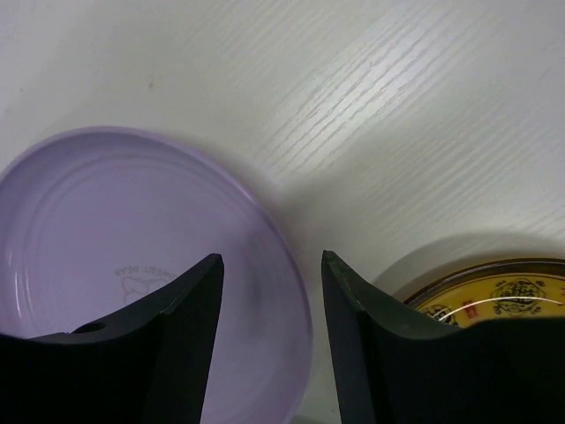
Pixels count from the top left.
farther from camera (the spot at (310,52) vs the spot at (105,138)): the spot at (105,138)
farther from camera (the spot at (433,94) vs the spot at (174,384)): the spot at (433,94)
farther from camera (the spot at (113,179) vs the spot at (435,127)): the spot at (113,179)
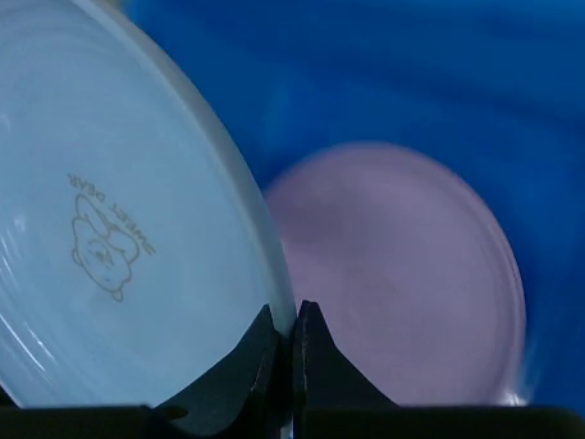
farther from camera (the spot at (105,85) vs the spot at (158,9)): the spot at (158,9)
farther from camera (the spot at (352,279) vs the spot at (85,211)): the spot at (352,279)
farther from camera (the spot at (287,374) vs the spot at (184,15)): the spot at (184,15)
